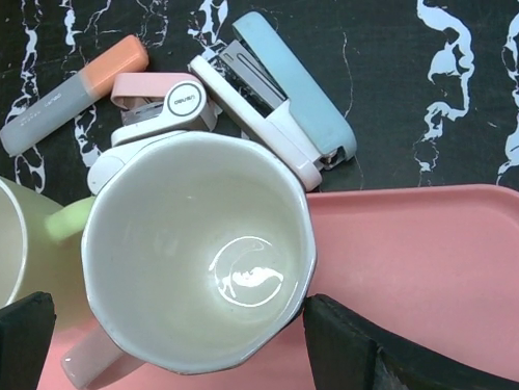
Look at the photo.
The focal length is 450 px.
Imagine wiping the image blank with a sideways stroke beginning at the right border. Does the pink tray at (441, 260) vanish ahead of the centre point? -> yes
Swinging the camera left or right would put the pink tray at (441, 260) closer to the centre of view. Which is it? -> right
